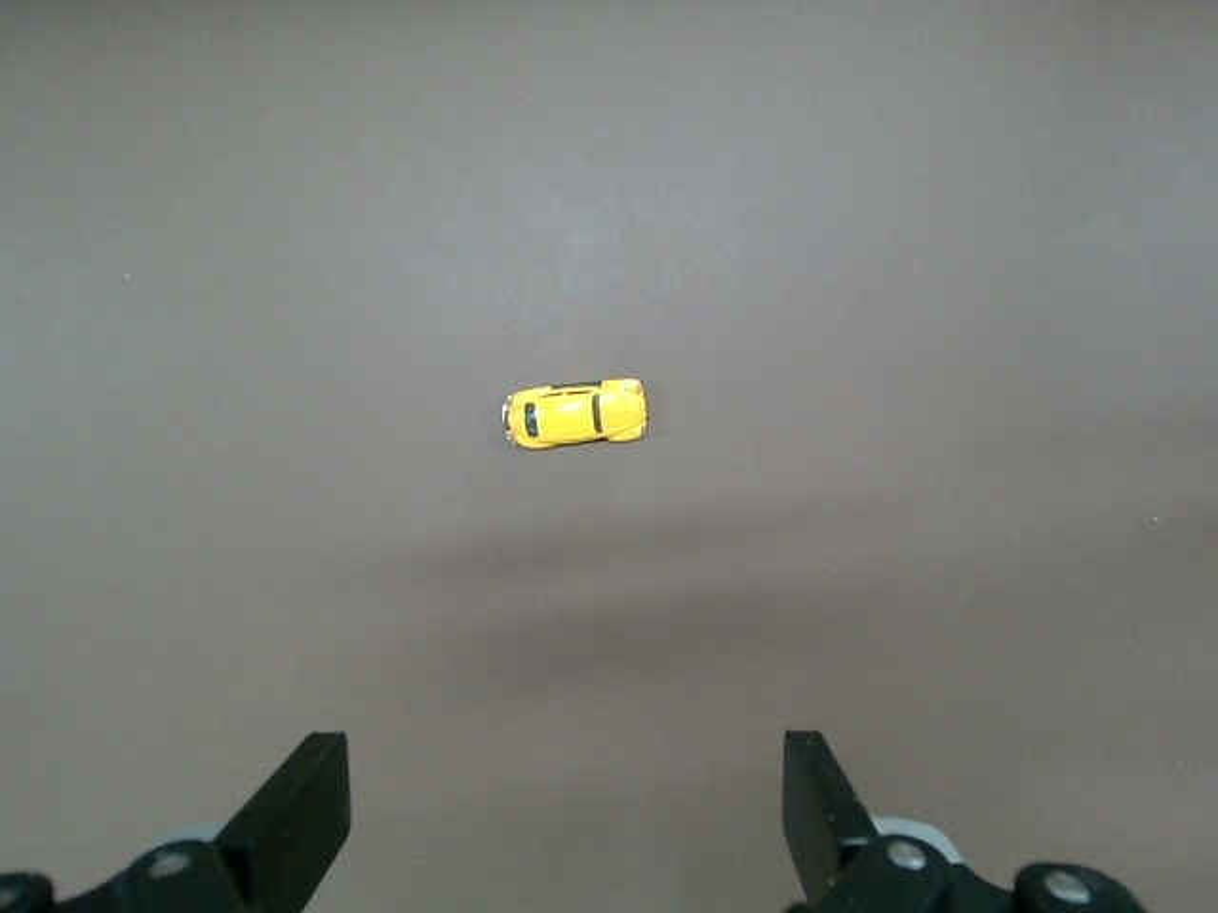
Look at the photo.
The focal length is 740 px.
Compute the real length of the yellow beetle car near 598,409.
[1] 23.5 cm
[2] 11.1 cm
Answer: 2
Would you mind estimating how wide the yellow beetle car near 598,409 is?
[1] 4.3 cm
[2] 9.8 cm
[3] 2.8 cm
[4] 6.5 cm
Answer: 1
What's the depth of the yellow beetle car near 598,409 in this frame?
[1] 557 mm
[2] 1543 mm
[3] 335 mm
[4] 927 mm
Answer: 1
